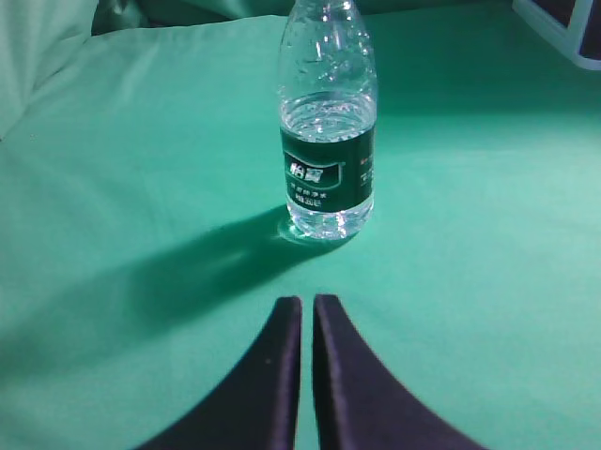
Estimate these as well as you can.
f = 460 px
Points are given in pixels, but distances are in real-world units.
Between the spot at pixel (265, 202) and the spot at pixel (277, 423), how far is it?
Best guess: 29.9 cm.
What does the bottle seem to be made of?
Clear plastic
Along the viewing direction, how far away is the spot at pixel (347, 416)?
The spot at pixel (347, 416) sits about 6.8 cm away.
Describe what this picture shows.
A clear bottle with a dark green label stands upright on a green surface, with two dark gripper fingers reaching in from the bottom edge.
Are the camera and the green cloth at (123, 187) separated by more than 59 cm? True or false?
false
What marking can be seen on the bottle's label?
White characters
